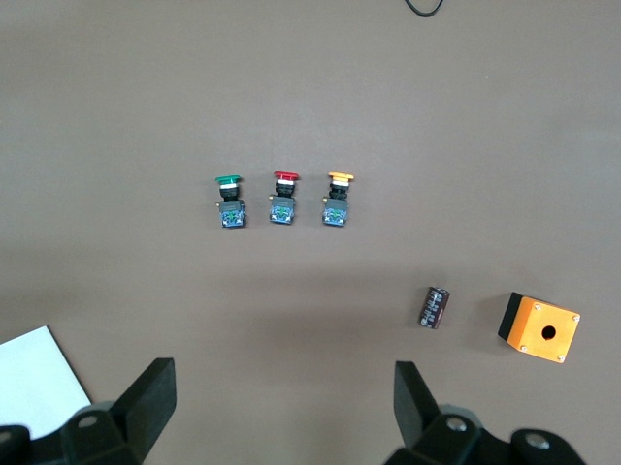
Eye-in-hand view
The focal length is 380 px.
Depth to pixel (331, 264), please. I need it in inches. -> 23.7 in
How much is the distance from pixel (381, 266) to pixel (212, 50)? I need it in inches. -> 16.8 in
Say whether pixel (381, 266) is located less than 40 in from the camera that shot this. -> yes
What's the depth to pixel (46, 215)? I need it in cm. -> 60.3 cm
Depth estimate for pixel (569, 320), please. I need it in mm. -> 542 mm
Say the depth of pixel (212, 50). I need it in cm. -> 57.3 cm
